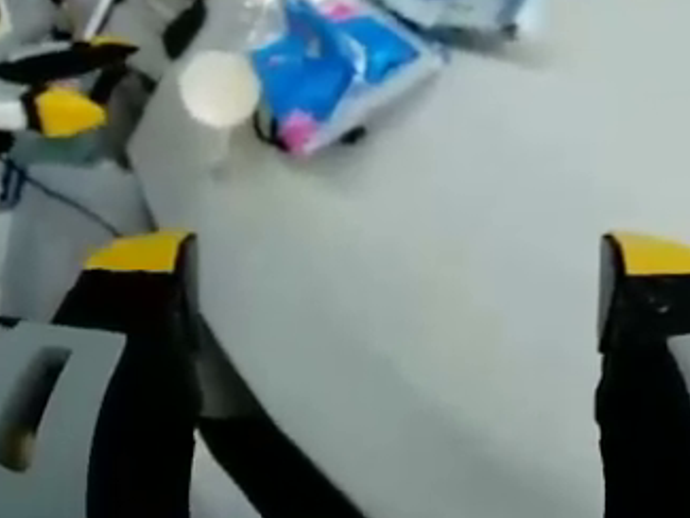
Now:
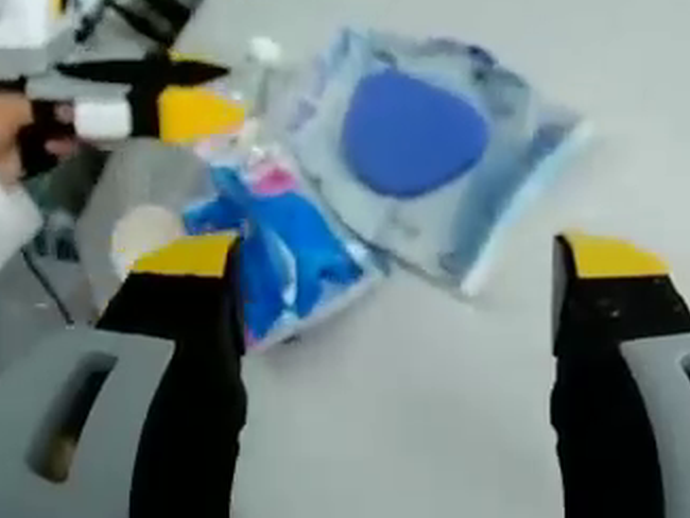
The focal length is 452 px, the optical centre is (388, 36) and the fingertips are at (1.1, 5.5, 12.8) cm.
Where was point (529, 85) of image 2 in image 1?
out of view
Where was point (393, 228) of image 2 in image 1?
[451, 10]
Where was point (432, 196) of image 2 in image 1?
out of view
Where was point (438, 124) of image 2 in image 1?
out of view
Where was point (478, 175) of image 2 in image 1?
out of view
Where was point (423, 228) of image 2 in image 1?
[476, 4]
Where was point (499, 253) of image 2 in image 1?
[544, 16]
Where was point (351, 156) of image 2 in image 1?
out of view
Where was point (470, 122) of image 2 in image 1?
out of view
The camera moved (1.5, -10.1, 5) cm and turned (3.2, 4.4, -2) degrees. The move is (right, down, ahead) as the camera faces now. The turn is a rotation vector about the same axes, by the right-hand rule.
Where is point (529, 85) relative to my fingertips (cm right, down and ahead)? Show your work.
In image 1: out of view, so can't triangulate
Depth ≈ 23.3 cm
Right of the camera ≈ 7.6 cm
Down from the camera ≈ 2.6 cm
From the fingertips = (right, down, depth) − fingertips = (7.6, 2.6, 23.3) − (1.1, 5.5, 12.8) = (6.5, -2.9, 10.5) cm
Would closing now pinch that exact spot? no
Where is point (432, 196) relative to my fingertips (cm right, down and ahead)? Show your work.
In image 1: out of view, so can't triangulate
Depth ≈ 22.8 cm
Right of the camera ≈ 2.3 cm
Down from the camera ≈ 8.5 cm
From the fingertips = (right, down, depth) − fingertips = (2.3, 8.5, 22.8) − (1.1, 5.5, 12.8) = (1.2, 3.0, 10.0) cm
Would closing now pinch that exact spot? no
